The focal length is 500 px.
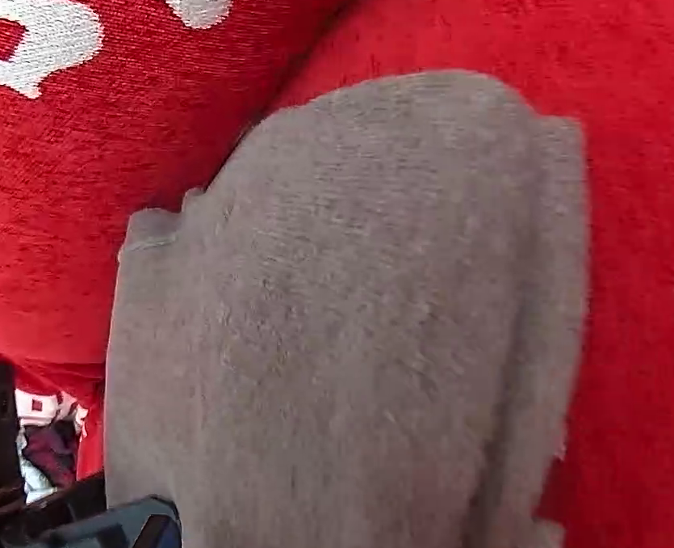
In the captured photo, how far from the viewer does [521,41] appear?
0.337 ft

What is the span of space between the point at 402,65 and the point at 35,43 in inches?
4.41

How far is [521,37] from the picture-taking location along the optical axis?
103mm

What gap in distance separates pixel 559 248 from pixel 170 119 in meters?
0.15

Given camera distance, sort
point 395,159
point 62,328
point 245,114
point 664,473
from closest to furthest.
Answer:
point 664,473 < point 395,159 < point 245,114 < point 62,328

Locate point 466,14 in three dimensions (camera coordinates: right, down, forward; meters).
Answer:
(0.034, -0.070, 0.115)

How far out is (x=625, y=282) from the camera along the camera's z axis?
81mm

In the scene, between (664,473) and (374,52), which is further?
(374,52)

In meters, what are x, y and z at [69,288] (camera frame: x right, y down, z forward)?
(-0.183, 0.002, 0.310)

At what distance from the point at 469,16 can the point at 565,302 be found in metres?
0.08

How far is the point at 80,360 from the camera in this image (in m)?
0.51

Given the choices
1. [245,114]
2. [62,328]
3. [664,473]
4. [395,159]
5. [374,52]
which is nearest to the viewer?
[664,473]

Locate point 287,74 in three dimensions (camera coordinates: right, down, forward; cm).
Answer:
(-1.7, -7.6, 17.7)

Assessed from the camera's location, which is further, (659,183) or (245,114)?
(245,114)

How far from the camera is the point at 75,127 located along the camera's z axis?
171 millimetres

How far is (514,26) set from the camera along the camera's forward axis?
0.10m

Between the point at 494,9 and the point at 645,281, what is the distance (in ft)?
0.25

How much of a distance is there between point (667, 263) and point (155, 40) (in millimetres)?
150

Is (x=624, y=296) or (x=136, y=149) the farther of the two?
(x=136, y=149)

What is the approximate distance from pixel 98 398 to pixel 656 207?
0.69 meters

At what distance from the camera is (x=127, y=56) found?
14.4 cm

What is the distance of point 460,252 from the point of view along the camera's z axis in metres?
0.09

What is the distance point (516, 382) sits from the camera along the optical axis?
89 mm
